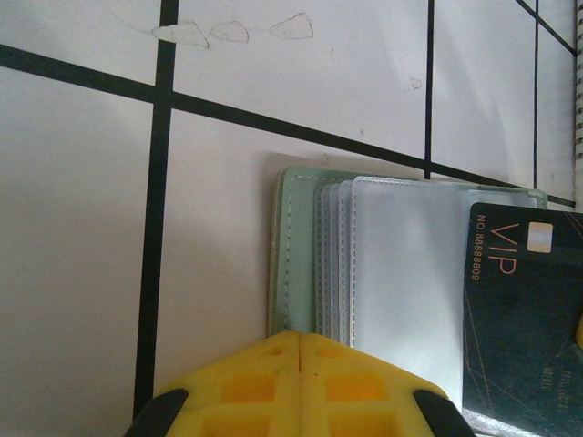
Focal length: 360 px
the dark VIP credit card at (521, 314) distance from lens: 118 mm
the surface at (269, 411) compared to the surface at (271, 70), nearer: the surface at (269, 411)
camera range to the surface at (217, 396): 65 mm
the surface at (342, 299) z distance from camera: 92 mm
